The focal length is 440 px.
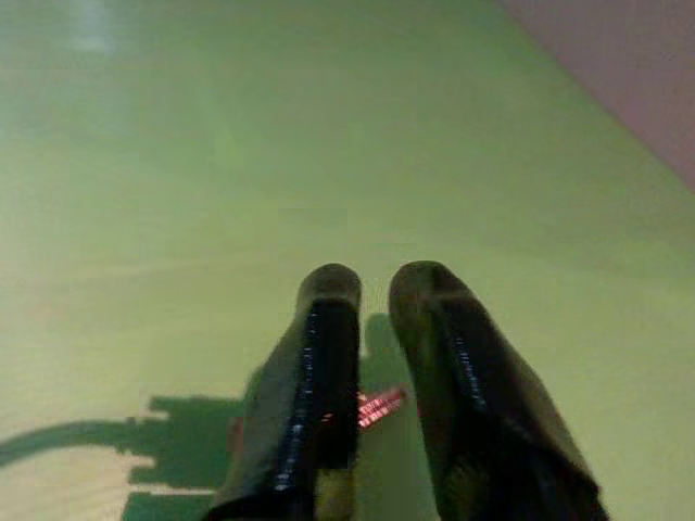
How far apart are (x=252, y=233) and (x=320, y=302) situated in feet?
0.281

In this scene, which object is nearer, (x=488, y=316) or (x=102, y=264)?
(x=488, y=316)

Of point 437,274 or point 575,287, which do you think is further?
point 575,287

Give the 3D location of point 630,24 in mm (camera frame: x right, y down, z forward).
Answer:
(185, -150, 279)

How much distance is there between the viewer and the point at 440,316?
7.4 cm

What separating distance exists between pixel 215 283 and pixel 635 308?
0.535 ft

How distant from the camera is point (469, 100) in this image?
254 mm

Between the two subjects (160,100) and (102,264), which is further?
(160,100)

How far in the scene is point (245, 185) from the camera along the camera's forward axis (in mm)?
172

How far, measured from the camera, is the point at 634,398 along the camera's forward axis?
146 mm

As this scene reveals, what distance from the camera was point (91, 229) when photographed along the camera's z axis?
0.145m

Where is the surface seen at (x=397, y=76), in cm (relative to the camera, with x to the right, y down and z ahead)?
(3.1, -10.4, 25.2)

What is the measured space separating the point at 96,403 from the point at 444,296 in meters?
0.093

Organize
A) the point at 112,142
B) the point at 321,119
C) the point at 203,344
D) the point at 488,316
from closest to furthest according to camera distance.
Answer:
1. the point at 488,316
2. the point at 203,344
3. the point at 112,142
4. the point at 321,119

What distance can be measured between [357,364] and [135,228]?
0.112 metres

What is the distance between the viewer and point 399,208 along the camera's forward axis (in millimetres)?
183

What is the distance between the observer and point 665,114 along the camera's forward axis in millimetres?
268

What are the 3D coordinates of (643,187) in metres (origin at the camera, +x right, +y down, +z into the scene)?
(0.164, -0.038, 0.236)

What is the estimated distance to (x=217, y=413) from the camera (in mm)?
116

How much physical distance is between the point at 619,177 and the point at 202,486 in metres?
0.248

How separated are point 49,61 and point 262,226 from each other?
12.8cm

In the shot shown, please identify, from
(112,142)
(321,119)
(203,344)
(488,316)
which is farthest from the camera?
(321,119)

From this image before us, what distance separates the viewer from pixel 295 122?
204mm
